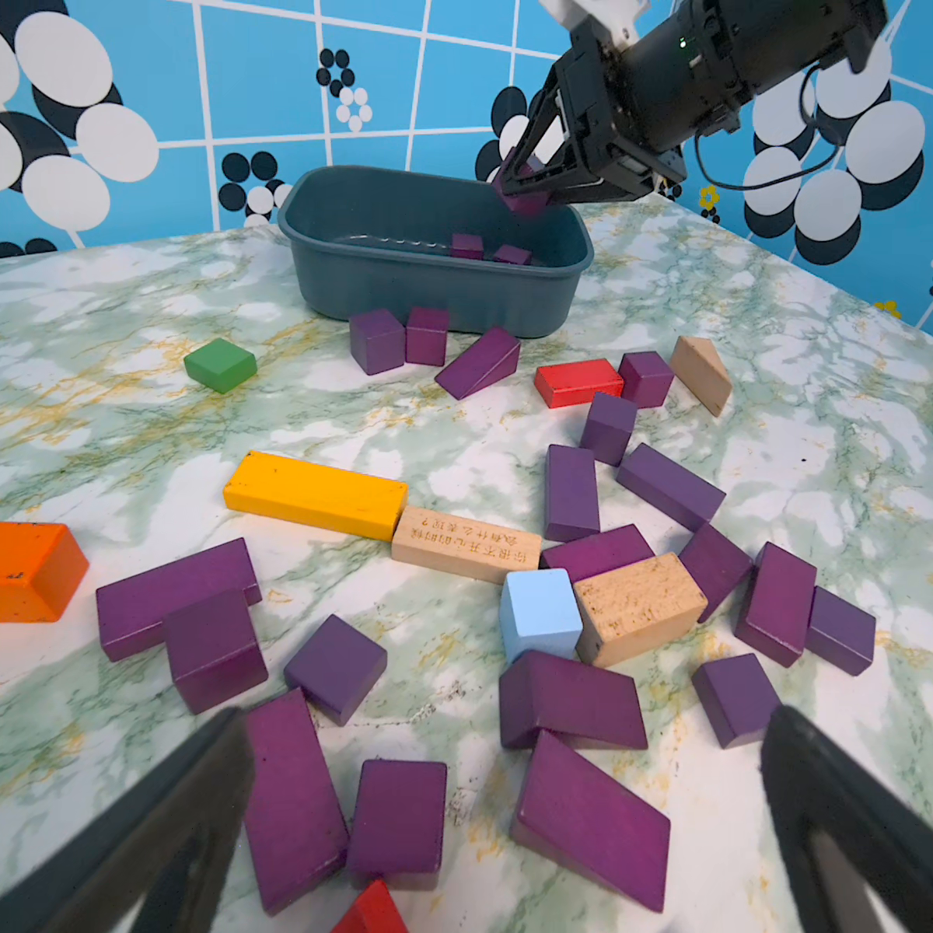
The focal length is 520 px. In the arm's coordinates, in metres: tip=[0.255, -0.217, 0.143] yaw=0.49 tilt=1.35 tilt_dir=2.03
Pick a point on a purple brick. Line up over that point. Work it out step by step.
Purple brick: at (519, 197)
Going straight down, the gripper lands at: (444, 909)
Gap right in the image ≈ 0.019 m
Gap up in the image ≈ 0.333 m
Image right, in the arm's axes = (cos(yaw), sin(yaw)) = (cos(0.49), sin(0.49)) = (0.882, 0.471)
Image up, in the arm's axes = (-sin(yaw), cos(yaw)) = (-0.471, 0.882)
Move = gap right × image right + gap up × image up = 0.019 × (0.882, 0.471) + 0.333 × (-0.471, 0.882) = (-0.140, 0.303) m
Target = tip + move = (0.255, -0.217) + (-0.140, 0.303) = (0.115, 0.086) m
Distance to move = √((-0.140)² + 0.303²) = 0.334 m
Lined up already (within 0.02 m)? 0.334 ≥ 0.02, so no
